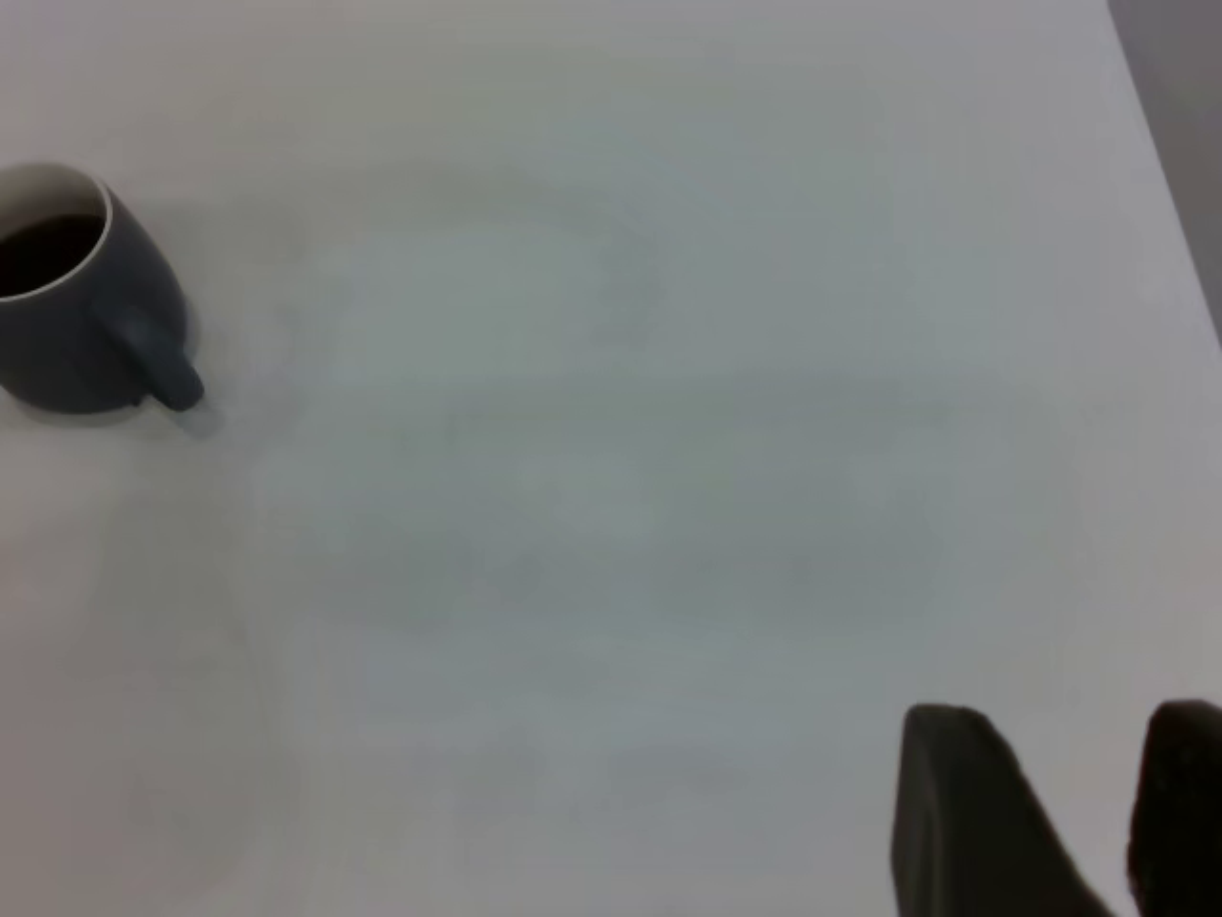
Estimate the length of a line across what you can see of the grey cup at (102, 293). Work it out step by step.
Real span ≈ 10.5 cm
Opposite edges: (102, 184), (102, 411)
Apparent span = 411 - 184 = 227 px
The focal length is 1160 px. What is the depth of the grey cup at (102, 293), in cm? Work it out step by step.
Depth = focal length · real span / apparent span = 1160 · 10.5 / 227 = 53.7 cm
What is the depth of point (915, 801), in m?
0.11
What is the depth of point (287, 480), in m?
0.54
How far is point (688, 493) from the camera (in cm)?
54.0
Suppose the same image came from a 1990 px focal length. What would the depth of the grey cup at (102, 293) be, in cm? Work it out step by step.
Depth = focal length · real span / apparent span = 1990 · 10.5 / 227 = 92.0 cm
